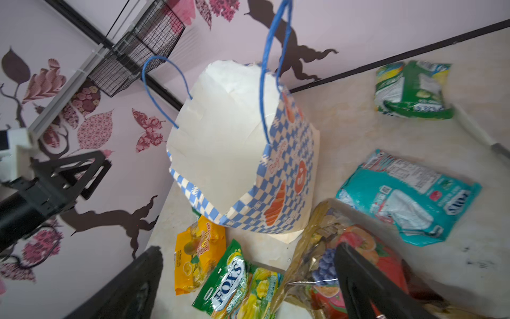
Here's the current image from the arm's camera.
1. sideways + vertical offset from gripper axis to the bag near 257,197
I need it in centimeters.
In gripper coordinates, pointing the fingers straight at the bag near 257,197 calls for a shift of 0.9 cm right and 5.2 cm down.
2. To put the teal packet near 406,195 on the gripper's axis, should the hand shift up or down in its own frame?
To aim directly at the teal packet near 406,195, the end effector must shift, in its own frame, down.
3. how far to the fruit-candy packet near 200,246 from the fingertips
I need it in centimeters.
Straight-line range from the fingertips to the fruit-candy packet near 200,246: 40.5 cm.
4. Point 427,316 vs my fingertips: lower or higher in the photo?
Point 427,316 is lower in the photo.
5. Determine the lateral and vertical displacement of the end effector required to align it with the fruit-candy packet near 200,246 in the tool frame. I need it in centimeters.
The sideways and vertical offset from the gripper's axis to the fruit-candy packet near 200,246 is 12.1 cm left and 30.5 cm down.
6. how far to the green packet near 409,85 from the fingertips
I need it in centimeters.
Straight-line range from the fingertips to the green packet near 409,85: 45.0 cm.
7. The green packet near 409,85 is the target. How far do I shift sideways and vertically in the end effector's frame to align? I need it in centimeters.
Aligning the claw with the green packet near 409,85 in the end effector's frame takes 31.9 cm right and 4.1 cm up.
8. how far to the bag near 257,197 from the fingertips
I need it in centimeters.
Straight-line range from the fingertips to the bag near 257,197: 11.9 cm.
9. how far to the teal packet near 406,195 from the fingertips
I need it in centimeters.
Straight-line range from the fingertips to the teal packet near 406,195: 31.8 cm.
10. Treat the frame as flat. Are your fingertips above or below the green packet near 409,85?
In the frame, the fingertips are below the green packet near 409,85.
